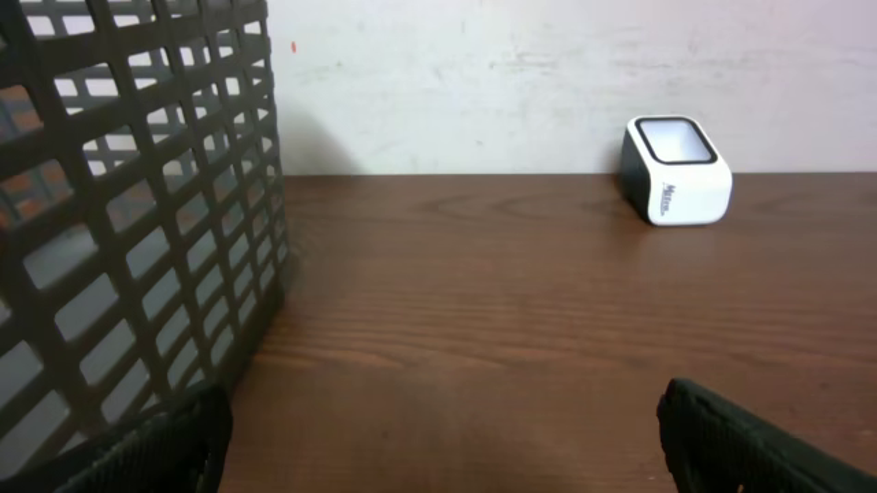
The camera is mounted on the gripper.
- What's the lateral misalignment of the white barcode scanner @ column 677, row 180 relative to the jaws? I need it in centimeters. Reply in plain English.
- Looks like 24.2 centimeters right.
- How far in the gripper's pointing direction does the white barcode scanner @ column 677, row 180 lie beyond the fingertips? I need it in centimeters. Reply in plain English.
- Estimated 37.1 centimeters.
